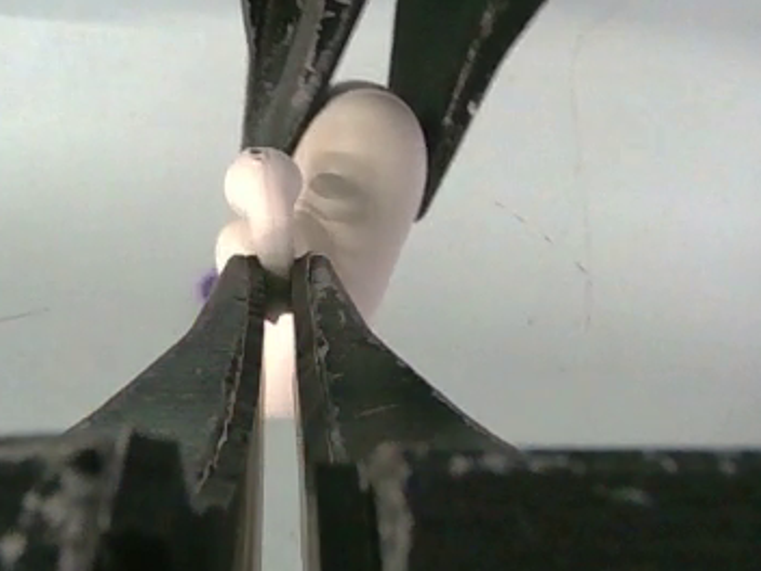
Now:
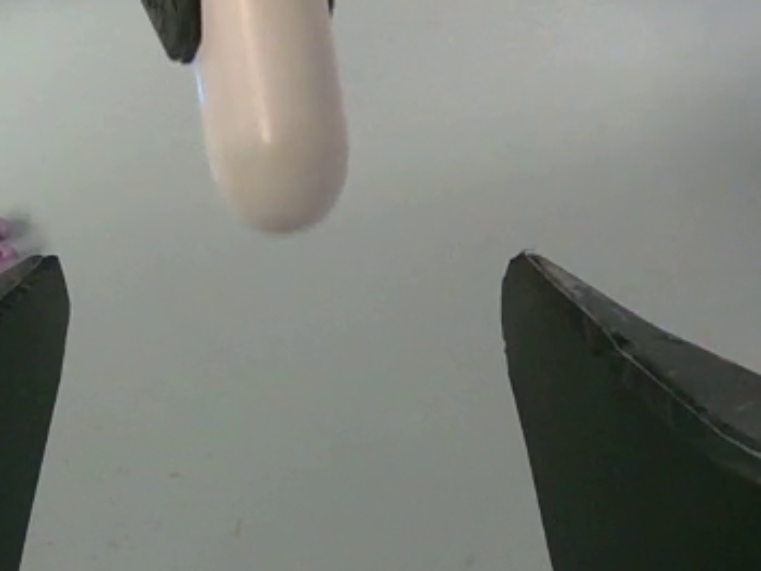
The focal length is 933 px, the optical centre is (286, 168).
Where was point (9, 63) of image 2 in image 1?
hidden
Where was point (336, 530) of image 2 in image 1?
out of view
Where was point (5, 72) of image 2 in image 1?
hidden
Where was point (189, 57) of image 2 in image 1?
moved
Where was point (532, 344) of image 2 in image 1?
on the gripper
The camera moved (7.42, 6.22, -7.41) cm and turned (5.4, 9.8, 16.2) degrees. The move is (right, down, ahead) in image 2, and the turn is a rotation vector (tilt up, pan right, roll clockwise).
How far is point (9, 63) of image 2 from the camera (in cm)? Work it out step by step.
Same point in image 1: hidden, so can't triangulate
Estimated depth ≈ 51.8 cm
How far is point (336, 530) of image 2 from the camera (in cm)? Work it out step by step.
Same point in image 1: out of view, so can't triangulate
Estimated depth ≈ 42.8 cm
